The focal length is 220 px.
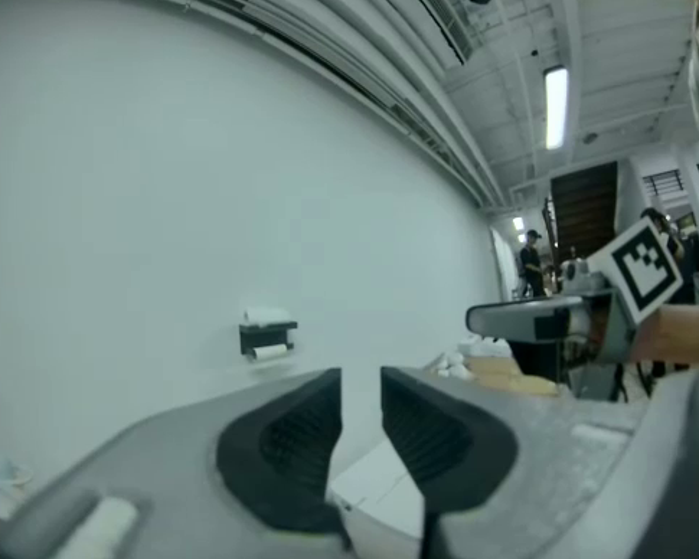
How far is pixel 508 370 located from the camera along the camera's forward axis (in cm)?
109.5

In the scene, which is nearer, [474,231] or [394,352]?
[394,352]

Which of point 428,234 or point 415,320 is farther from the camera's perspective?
point 428,234

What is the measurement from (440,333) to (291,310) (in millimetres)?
1271

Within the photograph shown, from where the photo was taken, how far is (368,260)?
1129 mm

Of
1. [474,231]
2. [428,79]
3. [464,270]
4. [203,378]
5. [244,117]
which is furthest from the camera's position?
[474,231]

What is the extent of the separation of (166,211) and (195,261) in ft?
0.586

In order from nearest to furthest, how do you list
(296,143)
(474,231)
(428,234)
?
(296,143) → (428,234) → (474,231)

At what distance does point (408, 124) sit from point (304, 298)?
172.0 centimetres

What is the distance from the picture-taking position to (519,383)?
916mm

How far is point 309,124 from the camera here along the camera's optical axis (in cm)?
94.9

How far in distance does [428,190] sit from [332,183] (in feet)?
3.926

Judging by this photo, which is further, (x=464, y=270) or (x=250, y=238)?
(x=464, y=270)

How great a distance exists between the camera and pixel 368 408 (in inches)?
38.57

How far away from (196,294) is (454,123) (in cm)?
200.4

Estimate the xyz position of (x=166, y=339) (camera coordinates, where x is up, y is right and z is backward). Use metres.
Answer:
(-0.174, -0.505, -0.494)

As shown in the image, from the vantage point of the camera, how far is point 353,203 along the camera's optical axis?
110.4 cm

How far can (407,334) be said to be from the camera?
4.240 ft

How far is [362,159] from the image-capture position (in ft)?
3.967

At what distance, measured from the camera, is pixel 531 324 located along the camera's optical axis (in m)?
0.150

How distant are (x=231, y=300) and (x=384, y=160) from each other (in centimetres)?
131.4

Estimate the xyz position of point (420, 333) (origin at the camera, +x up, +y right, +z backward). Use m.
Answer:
(-0.364, 0.467, -1.397)

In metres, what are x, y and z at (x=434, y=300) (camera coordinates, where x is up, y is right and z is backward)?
(-0.165, 0.650, -1.604)
